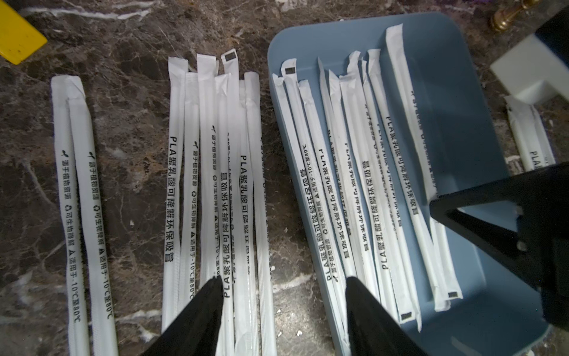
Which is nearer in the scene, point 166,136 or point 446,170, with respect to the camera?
point 166,136

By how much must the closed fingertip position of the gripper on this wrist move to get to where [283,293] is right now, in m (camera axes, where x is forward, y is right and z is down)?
(0.070, 0.003, 0.043)

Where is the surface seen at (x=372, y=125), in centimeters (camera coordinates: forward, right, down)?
(19.2, 9.0, -4.3)

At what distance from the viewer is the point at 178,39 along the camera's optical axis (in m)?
0.176

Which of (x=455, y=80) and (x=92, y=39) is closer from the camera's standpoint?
(x=92, y=39)

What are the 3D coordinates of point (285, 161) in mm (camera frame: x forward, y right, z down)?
(180, 5, -10)

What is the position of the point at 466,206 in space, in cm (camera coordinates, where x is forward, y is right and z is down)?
(14.5, 13.6, 2.3)

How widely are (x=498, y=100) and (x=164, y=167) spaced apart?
369 mm

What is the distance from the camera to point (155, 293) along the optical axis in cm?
14.9

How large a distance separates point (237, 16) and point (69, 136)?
0.168 m

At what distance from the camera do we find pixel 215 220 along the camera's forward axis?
157 millimetres

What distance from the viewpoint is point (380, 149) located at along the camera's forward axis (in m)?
0.189

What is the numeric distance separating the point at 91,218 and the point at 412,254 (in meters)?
0.267

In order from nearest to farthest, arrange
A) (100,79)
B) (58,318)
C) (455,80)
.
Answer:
1. (58,318)
2. (100,79)
3. (455,80)

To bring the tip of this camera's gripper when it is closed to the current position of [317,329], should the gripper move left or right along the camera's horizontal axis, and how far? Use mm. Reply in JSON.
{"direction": "right", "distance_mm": 32}

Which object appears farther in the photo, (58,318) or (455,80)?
(455,80)

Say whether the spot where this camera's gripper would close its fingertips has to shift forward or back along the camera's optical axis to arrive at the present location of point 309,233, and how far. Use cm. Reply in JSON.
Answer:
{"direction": "forward", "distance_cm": 6.9}

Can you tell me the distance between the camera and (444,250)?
7.53 inches

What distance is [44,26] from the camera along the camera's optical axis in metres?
0.158

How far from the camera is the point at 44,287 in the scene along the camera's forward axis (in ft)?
0.454

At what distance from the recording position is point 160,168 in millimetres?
161

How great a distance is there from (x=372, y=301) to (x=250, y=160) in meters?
0.125

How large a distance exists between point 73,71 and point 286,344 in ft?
0.876

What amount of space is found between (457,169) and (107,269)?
0.317 m

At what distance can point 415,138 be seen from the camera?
0.638 feet

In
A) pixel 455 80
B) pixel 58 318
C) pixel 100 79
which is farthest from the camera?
pixel 455 80

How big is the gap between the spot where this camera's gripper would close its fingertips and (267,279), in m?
0.073
